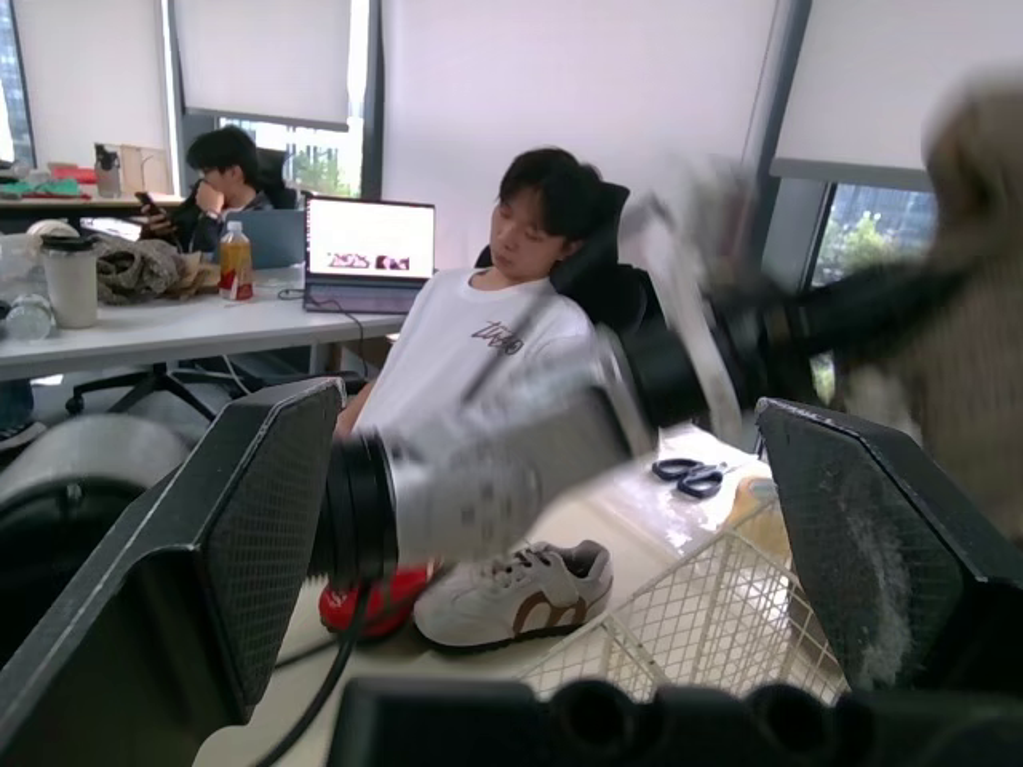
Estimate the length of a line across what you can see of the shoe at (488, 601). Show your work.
True size ~ 16.1 cm
Opposite edges: (414, 617), (612, 576)
Apparent size = sqrt((612 - 414)**2 + (617 - 576)**2) = 202 px
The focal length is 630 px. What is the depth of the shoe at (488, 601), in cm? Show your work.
Depth = focal length * true size / apparent size = 630 * 16.1 / 202 = 50.2 cm
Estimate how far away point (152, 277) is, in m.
1.274
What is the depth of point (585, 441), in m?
0.267
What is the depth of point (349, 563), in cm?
24.3
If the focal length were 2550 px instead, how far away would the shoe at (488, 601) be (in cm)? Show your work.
Depth = focal length * true size / apparent size = 2550 * 16.1 / 202 = 203.2 cm
